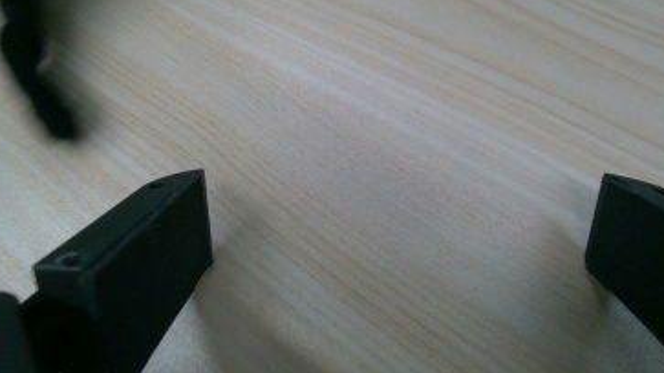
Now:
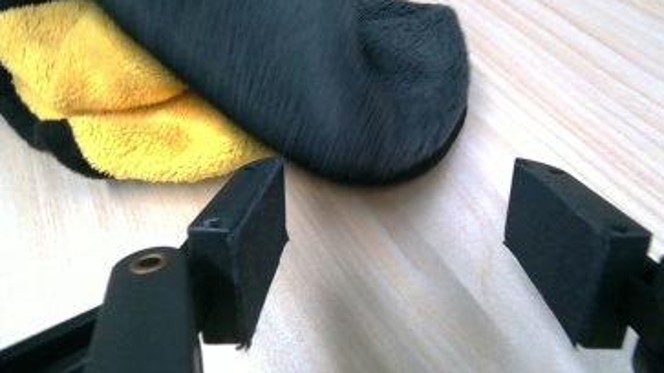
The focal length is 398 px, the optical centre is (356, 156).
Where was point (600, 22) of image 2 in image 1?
out of view
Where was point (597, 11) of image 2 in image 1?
out of view
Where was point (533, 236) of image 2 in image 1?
on the gripper
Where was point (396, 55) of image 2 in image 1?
out of view
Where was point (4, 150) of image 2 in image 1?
out of view
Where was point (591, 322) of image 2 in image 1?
on the gripper
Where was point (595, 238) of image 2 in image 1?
on the gripper
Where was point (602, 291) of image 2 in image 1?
on the gripper
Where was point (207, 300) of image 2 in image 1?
on the gripper
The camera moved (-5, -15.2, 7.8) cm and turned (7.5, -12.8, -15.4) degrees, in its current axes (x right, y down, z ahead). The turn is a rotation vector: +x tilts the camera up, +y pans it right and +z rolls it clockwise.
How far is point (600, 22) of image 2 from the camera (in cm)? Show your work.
In image 1: out of view, so can't triangulate
Estimated depth ~ 19.0 cm
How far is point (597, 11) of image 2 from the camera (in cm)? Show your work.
In image 1: out of view, so can't triangulate
Estimated depth ~ 19.5 cm
